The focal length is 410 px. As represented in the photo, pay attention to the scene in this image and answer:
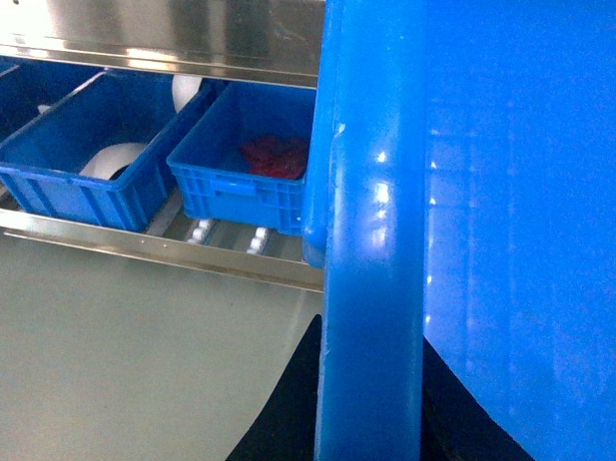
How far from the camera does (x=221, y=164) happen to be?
111.4 cm

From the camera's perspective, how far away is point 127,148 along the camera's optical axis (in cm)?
105.5

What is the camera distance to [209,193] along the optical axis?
0.918m

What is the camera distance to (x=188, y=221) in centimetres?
100.5

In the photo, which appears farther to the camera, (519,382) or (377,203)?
(519,382)

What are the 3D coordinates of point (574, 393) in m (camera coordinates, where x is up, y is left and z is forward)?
(-0.083, -0.134, 0.198)

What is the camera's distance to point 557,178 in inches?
9.00

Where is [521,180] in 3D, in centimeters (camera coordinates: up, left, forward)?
(2.9, -12.3, 22.9)

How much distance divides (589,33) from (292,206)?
685 millimetres

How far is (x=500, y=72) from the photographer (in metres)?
0.244

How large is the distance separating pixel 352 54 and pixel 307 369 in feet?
0.201

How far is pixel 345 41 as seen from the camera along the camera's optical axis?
0.254 feet

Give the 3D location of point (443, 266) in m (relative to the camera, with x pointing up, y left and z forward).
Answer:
(-0.020, -0.073, 0.215)

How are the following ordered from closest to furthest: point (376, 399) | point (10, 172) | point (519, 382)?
1. point (376, 399)
2. point (519, 382)
3. point (10, 172)

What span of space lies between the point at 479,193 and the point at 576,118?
0.075 metres

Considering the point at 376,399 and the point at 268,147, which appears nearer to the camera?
the point at 376,399

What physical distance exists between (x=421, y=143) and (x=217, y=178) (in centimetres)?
84.5

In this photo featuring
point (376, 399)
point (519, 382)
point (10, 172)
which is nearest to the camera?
point (376, 399)

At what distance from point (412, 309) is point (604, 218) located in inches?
8.54

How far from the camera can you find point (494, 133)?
0.235m

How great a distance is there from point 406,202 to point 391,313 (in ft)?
0.063

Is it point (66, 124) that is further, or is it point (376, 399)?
point (66, 124)

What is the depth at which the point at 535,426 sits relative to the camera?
19.3cm
